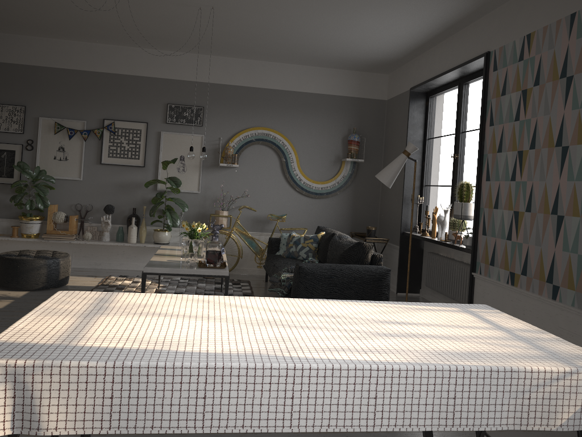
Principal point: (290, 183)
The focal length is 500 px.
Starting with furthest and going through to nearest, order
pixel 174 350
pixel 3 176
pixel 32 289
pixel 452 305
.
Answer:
1. pixel 3 176
2. pixel 32 289
3. pixel 452 305
4. pixel 174 350

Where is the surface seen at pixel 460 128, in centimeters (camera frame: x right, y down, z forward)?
(185, -61, 549)

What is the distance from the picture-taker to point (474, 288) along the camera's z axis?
4589mm

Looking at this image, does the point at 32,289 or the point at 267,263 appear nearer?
the point at 32,289

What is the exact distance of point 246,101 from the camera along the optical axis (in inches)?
277

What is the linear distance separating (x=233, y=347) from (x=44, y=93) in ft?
20.4

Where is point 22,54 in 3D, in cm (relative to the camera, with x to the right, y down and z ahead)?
(-352, -169, 658)

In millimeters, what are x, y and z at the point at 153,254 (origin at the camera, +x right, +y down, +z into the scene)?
(-1870, 952, 6850)

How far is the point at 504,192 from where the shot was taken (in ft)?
13.9

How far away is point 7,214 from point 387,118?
17.5ft

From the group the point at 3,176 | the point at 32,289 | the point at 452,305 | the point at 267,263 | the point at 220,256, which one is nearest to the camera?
the point at 452,305

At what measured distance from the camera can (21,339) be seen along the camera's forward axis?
55.7 inches

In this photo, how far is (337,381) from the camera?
1.38 metres

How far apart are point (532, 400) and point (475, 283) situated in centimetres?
327

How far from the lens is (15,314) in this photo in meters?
4.35

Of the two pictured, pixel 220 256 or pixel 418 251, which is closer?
pixel 220 256

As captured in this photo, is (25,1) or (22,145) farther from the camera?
(22,145)

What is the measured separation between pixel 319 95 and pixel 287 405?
614 cm

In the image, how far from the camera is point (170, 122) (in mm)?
6857

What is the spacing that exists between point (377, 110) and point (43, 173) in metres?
4.60

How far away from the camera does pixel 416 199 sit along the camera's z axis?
639 cm

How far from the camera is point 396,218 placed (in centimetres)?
663

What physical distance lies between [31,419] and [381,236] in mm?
6256
